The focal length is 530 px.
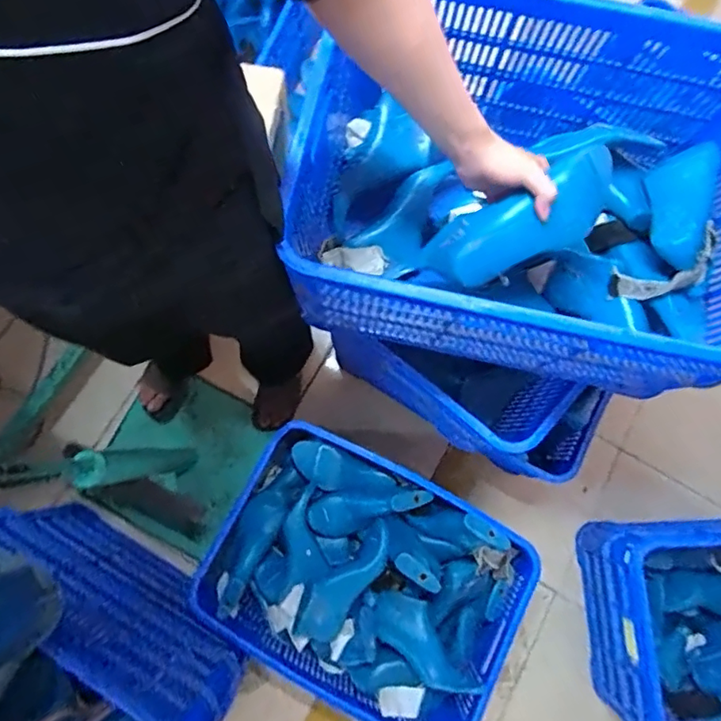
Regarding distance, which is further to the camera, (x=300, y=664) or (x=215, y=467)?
(x=215, y=467)

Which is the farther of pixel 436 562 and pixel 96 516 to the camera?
pixel 96 516

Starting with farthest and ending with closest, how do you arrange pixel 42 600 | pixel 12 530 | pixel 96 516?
pixel 96 516 → pixel 12 530 → pixel 42 600

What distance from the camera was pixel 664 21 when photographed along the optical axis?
63.2 cm

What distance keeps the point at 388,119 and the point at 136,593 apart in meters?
1.074

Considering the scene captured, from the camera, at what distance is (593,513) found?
1.516 meters

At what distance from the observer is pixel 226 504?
144.4 cm

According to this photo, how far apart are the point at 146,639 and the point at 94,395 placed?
0.693 meters

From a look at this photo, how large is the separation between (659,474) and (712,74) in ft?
3.631

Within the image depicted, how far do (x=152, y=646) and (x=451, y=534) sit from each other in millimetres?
606

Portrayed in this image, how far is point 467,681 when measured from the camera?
44.04 inches

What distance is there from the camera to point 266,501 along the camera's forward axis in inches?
45.54

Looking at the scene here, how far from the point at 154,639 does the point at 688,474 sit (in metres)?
1.343

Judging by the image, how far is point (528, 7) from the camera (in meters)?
0.642

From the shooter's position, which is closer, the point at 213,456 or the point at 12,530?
the point at 12,530

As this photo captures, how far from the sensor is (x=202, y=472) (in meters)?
1.442

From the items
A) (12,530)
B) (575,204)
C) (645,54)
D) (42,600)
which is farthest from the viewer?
(12,530)

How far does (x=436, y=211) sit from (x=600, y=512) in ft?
3.485

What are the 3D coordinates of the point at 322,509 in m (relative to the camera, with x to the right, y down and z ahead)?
(-0.077, 0.303, 1.134)

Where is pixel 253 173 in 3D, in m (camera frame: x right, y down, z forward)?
(-0.094, -0.165, 0.457)

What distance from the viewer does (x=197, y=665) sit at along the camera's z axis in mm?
1016

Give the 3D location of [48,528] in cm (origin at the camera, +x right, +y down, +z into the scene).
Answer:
(-66.7, 35.3, 118.3)

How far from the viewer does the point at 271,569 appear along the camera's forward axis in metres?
1.137
